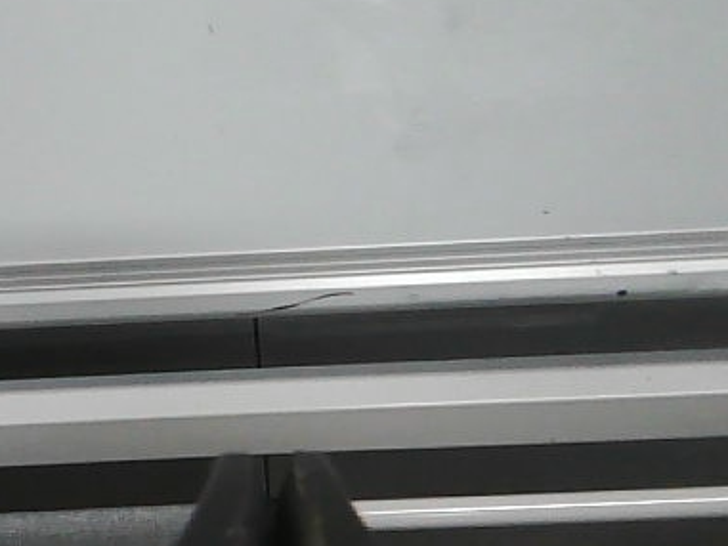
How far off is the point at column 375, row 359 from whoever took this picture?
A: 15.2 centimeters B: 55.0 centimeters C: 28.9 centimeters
C
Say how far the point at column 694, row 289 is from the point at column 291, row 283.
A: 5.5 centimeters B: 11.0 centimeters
B
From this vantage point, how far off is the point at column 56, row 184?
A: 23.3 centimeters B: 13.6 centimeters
A
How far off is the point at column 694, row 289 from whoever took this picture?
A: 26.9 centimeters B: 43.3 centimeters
A
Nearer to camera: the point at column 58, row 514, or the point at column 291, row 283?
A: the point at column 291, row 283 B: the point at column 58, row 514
A
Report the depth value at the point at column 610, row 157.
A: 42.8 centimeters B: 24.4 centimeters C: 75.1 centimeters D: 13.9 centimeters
B
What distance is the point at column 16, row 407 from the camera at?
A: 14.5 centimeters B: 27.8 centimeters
B
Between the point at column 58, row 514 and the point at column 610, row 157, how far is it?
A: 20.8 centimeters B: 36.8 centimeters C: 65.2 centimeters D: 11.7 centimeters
A
